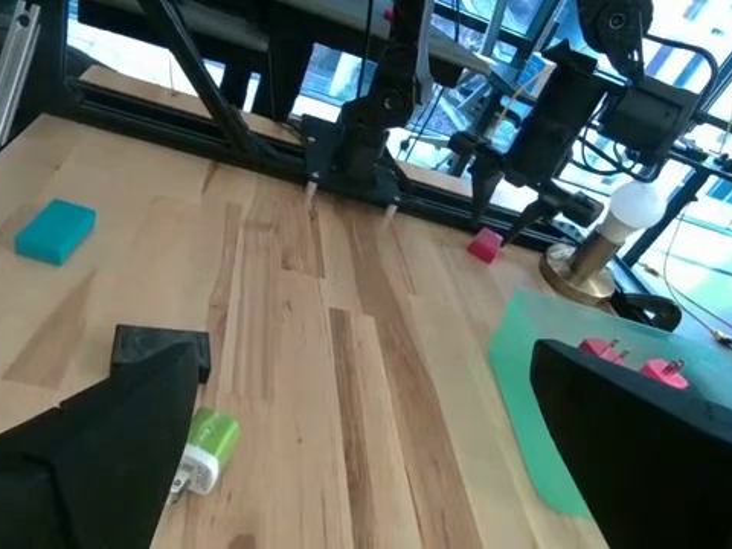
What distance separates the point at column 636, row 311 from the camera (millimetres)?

646 millimetres.

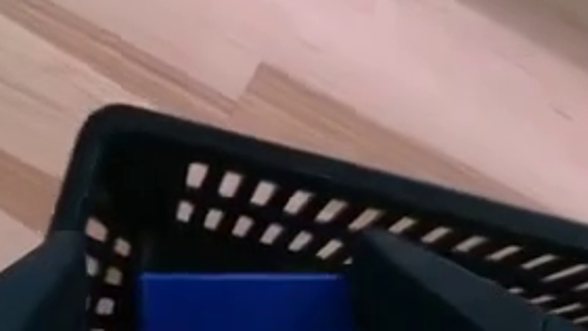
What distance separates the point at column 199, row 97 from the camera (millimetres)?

179 millimetres.

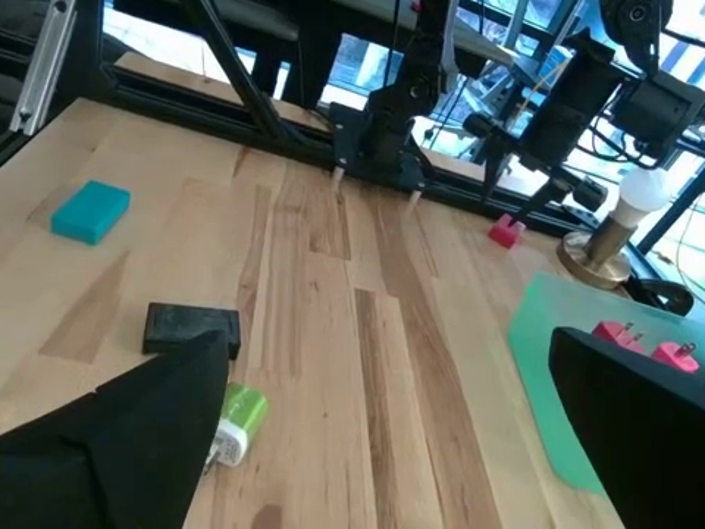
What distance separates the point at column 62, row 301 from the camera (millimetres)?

320 millimetres.

